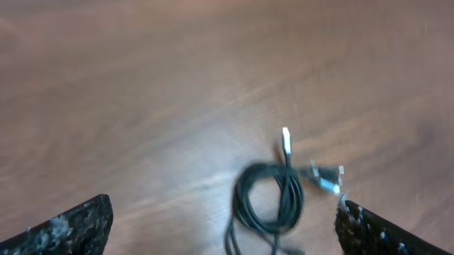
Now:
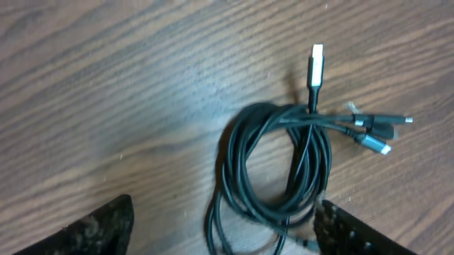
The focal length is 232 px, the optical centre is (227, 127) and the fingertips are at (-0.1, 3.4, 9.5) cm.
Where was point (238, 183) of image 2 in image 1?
[245, 209]
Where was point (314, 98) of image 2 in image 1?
[288, 159]
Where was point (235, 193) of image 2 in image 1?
[245, 215]
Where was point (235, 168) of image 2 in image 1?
[243, 201]
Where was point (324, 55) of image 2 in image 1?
[291, 134]
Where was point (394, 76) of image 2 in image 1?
[343, 146]
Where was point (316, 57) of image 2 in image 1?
[285, 136]
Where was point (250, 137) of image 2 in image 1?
[252, 180]
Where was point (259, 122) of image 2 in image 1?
[256, 172]
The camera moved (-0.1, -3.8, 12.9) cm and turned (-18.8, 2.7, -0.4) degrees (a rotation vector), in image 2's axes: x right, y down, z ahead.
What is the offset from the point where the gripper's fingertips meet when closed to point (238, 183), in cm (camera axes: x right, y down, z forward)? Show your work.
Match in image 1: (245, 209)
Lens distortion: small
Without the rotation = (245, 209) rotated by (18.8, -2.7, 0.4) degrees = (233, 130)
Disparity in y = 130 - 183 = -53 px
Pixels from centre = 130 - 127 = 3 px
Depth = (focal length * move down - pixels from centre * move ahead) / disparity = (232 * (-3.8) - 3 * 12.9) / (-53) = (-881.6 - 38.7) / (-53) = -920.3 / (-53) = 17.4 cm
Right of the camera = (x - centre x) * depth / focal length = (238 - 227) * 17.4 / 232 = 0.8 cm
Down from the camera = (y - centre y) * depth / focal length = (183 - 127) * 17.4 / 232 = 4.2 cm
From the fingertips = (right, down, depth) - fingertips = (0.8, 4.2, 17.4) - (-0.1, 3.4, 9.5) = (0.9, 0.8, 7.9) cm
Is that point where the fingertips would close? no
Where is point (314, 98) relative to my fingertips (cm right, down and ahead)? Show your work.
Match in image 1: (288, 159)
Lens distortion: small
Without the rotation = (288, 159) rotated by (18.8, -2.7, 0.4) degrees = (277, 83)
Disparity in x = 277 - 314 = -37 px
Pixels from centre = 277 - 227 = 50 px
Depth = (focal length * move right - pixels from centre * move ahead) / disparity = (232 * (-0.1) - 50 * 12.9) / (-37) = (-23.2 - 645) / (-37) = -668.2 / (-37) = 18.1 cm
Right of the camera = (x - centre x) * depth / focal length = (314 - 227) * 18.1 / 232 = 6.8 cm
Down from the camera = (y - centre y) * depth / focal length = (98 - 127) * 18.1 / 232 = -2.3 cm
From the fingertips = (right, down, depth) - fingertips = (6.8, -2.3, 18.1) - (-0.1, 3.4, 9.5) = (6.9, -5.7, 8.6) cm
Is that point where the fingertips would close? no
